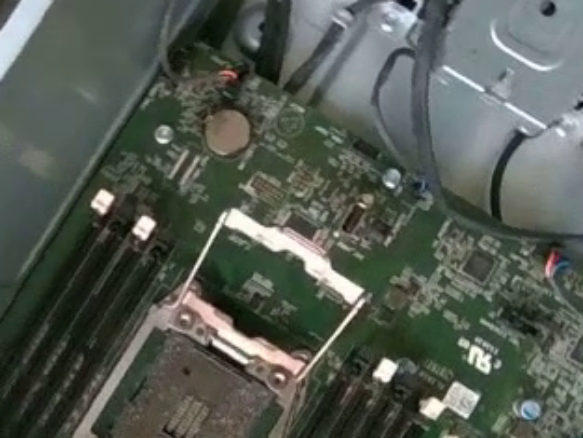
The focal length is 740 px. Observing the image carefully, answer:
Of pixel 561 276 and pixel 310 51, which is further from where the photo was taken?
pixel 310 51

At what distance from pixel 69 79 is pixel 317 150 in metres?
0.121

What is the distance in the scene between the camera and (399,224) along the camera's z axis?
32.7cm

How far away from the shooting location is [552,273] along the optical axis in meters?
0.311

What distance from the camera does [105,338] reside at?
1.010 ft

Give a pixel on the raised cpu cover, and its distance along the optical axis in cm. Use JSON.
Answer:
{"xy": [319, 267], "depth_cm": 32.0}

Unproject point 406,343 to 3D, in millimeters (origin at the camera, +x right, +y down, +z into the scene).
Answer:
(49, 54, 320)

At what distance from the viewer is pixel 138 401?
1.001ft

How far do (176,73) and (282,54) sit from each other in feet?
0.166

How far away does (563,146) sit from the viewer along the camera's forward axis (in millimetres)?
350

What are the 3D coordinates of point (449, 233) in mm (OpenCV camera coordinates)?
(68, 7, 328)

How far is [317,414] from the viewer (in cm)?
30.7

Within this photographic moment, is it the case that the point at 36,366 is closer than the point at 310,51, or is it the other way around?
the point at 36,366

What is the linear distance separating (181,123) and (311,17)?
83mm

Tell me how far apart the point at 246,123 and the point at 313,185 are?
3.9 centimetres

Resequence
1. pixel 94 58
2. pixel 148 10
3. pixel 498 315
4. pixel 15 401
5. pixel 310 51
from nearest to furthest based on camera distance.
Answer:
pixel 94 58 < pixel 148 10 < pixel 15 401 < pixel 498 315 < pixel 310 51

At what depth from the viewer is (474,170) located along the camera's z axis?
345 mm

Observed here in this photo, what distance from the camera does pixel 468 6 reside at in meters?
0.255
